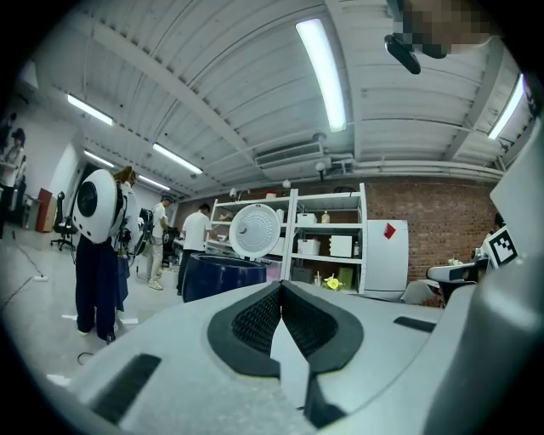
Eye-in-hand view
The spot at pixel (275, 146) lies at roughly 223.2 cm from the camera.
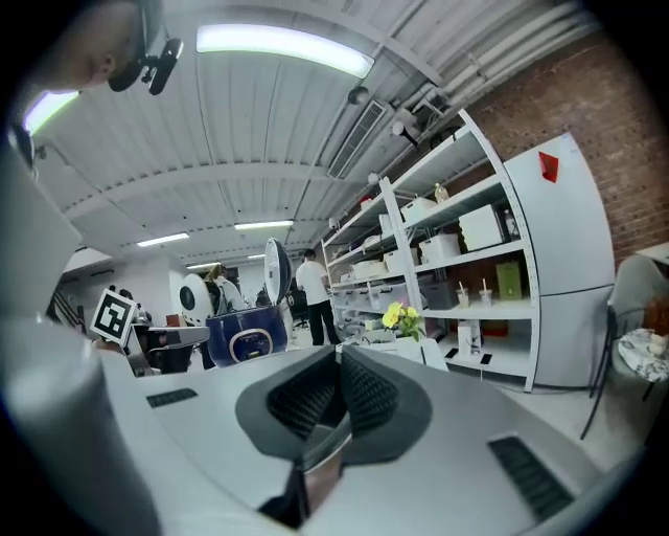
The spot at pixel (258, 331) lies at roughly 42.5 cm from the camera.
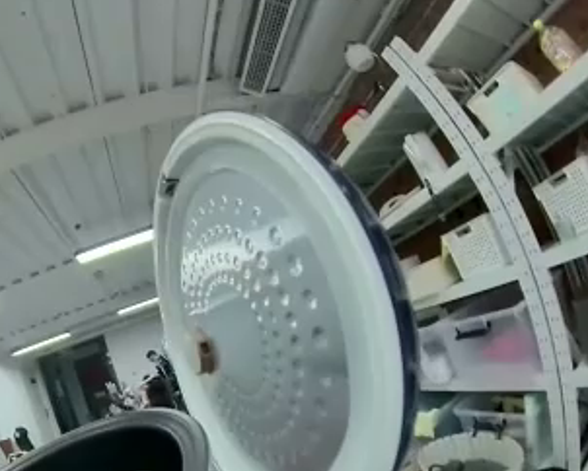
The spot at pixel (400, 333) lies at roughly 8.8 cm from the camera.
